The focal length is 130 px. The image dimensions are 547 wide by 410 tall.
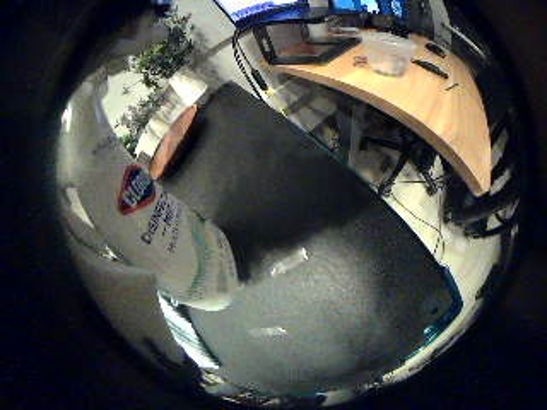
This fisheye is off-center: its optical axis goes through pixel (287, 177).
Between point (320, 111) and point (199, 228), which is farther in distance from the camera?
point (320, 111)

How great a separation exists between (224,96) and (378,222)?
0.47 m

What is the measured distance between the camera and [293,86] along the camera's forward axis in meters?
0.62

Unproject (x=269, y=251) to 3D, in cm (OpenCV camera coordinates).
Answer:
(-2.1, 7.8, 11.5)

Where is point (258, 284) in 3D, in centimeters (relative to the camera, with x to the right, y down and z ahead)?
(-3.2, 11.3, 10.2)

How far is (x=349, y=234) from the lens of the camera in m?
0.10

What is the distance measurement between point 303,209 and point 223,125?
0.804 ft

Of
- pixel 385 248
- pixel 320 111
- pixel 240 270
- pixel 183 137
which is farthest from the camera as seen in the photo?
pixel 320 111

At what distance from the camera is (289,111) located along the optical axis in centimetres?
76.8

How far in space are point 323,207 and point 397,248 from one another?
0.08m

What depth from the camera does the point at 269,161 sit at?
0.530ft

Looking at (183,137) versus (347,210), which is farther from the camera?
(183,137)

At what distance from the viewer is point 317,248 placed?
10.4 centimetres

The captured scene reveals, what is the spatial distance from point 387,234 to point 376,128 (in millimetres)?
1177

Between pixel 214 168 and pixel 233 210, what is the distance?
92 mm

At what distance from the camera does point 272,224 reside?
12.6 centimetres

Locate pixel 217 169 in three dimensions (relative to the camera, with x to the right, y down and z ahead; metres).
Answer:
(-0.117, -0.006, 0.191)

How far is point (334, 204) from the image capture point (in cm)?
11.5

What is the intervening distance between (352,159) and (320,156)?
56.4cm

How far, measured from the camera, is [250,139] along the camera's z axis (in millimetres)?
193

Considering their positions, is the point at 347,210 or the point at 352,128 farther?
the point at 352,128

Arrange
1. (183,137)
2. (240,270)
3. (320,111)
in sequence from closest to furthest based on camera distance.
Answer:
(240,270)
(183,137)
(320,111)

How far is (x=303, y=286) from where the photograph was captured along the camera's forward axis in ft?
0.30
